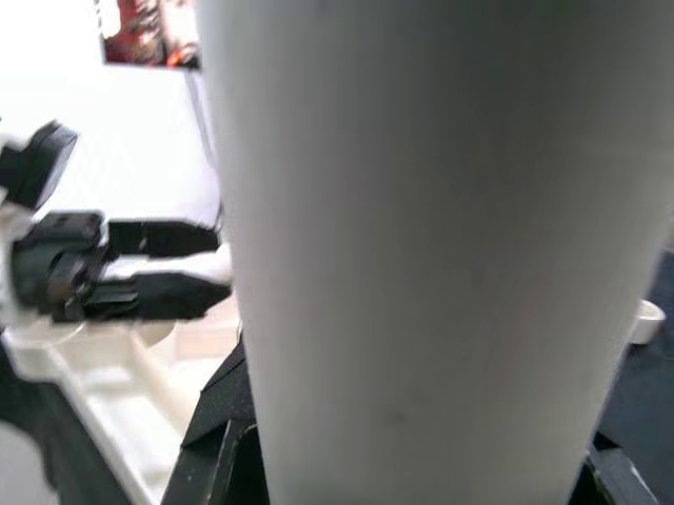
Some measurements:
The surface at (504, 242) has a depth from the camera of 4.3 cm.
Of the surface at (101, 344) and the surface at (274, 235), the lower depth value goes to the surface at (274, 235).
The depth at the surface at (442, 106) is 3.9 cm.
From the camera, the surface at (33, 362) is more distant than the surface at (353, 145) by 25.9 cm.
In this image, the depth of the surface at (236, 476) is roughly 5.9 cm.
Measured point to point, the surface at (33, 362) and the surface at (236, 476) are 31.8 cm apart.
